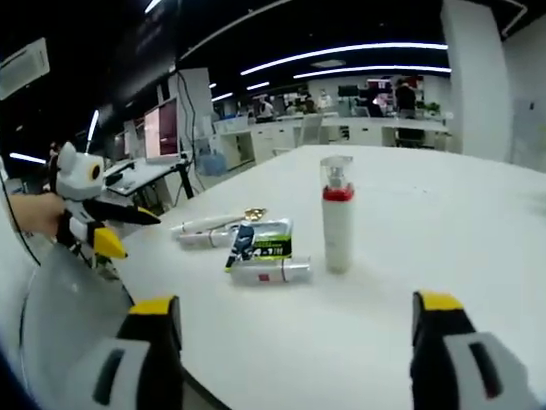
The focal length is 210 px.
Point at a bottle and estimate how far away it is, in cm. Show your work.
Location: (339, 191)
Opposite edges: (323, 214), (352, 214)
Span in pixels = 352 - 323 = 29 px
Physical span: about 3.7 cm
Depth = focal length * physical span / span in pixels = 210 * 3.7 / 29 = 26.8 cm
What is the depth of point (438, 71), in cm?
387.9
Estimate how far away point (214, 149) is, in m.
3.592
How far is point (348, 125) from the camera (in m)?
2.305
